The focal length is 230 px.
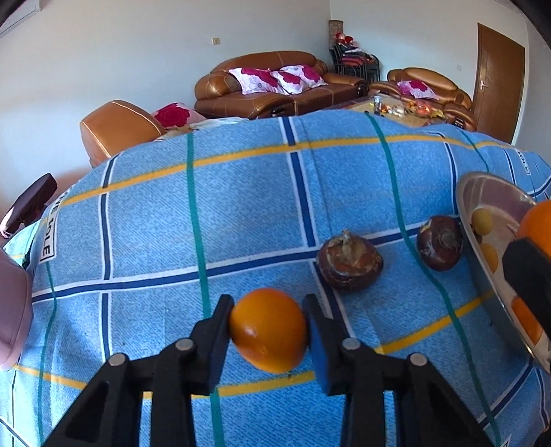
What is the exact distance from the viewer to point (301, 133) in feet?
0.565

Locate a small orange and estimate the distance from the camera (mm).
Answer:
(269, 330), 87 mm

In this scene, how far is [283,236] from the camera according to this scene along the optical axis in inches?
6.34

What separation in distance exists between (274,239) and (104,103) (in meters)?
2.247

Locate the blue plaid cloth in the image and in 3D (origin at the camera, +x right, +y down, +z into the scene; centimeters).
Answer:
(235, 220), at (-2.8, -0.2, 15.9)

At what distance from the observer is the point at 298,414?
86 millimetres

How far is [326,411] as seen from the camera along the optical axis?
8.6cm

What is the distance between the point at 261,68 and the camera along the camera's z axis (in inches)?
84.97

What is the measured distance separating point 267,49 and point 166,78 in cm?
143.4

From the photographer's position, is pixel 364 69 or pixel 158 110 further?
pixel 364 69

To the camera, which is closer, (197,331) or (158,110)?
(197,331)

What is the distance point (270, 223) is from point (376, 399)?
0.425ft

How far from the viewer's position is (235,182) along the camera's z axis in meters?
0.161

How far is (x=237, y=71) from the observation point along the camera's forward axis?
1921mm

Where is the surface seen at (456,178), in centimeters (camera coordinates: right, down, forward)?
(17.8, -4.9, 17.1)

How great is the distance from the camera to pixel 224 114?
186.1 centimetres

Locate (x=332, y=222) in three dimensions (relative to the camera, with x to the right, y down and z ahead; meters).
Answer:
(0.042, -0.001, 0.164)

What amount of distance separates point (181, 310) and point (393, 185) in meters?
0.184

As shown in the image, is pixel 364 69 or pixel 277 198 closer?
pixel 277 198
